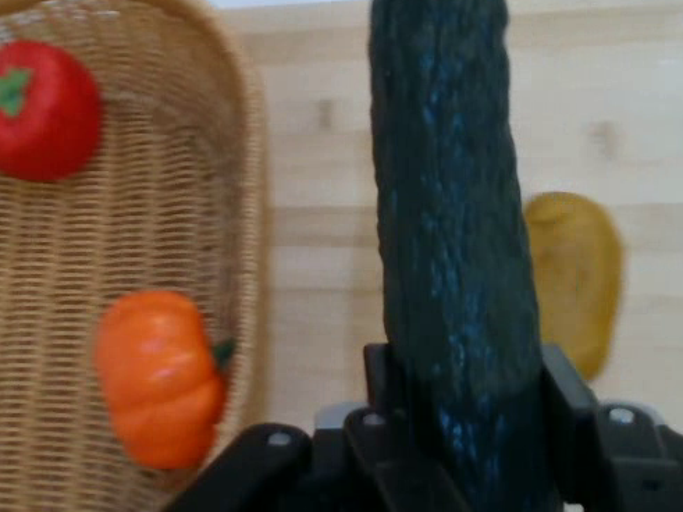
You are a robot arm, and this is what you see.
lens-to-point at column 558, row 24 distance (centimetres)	47
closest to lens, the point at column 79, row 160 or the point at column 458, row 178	point at column 458, row 178
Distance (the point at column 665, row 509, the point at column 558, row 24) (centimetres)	41
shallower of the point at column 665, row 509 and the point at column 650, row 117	point at column 665, row 509
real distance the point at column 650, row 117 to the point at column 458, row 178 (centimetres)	32
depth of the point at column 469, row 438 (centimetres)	15
